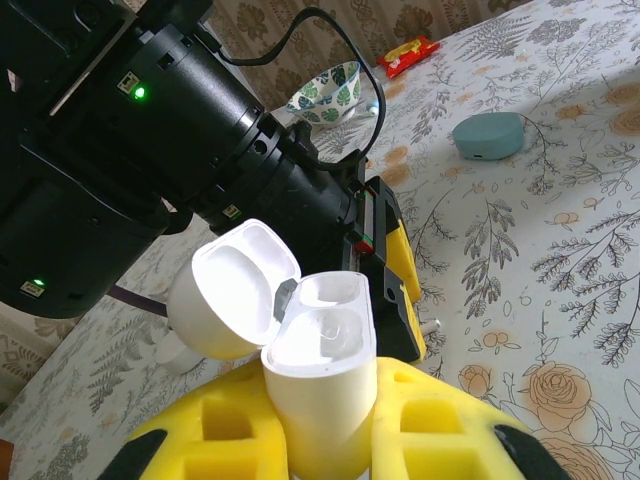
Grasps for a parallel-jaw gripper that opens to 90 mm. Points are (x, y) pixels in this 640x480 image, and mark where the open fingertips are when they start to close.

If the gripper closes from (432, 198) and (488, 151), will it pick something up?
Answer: No

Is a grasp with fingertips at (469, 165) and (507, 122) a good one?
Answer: Yes

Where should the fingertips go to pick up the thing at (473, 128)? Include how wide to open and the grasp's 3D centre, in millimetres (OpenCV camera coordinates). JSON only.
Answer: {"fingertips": [[449, 163], [524, 118]], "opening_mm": 75, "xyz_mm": [147, -89, 349]}

